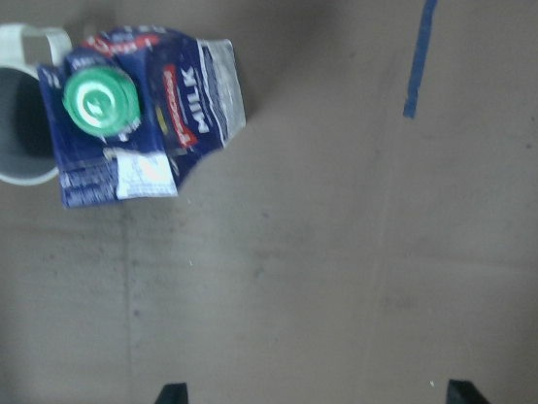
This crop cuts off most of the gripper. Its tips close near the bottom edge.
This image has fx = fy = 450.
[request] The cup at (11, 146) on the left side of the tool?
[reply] Yes
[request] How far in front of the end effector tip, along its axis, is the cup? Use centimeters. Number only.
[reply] 20.4
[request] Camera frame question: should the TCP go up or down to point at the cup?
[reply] up
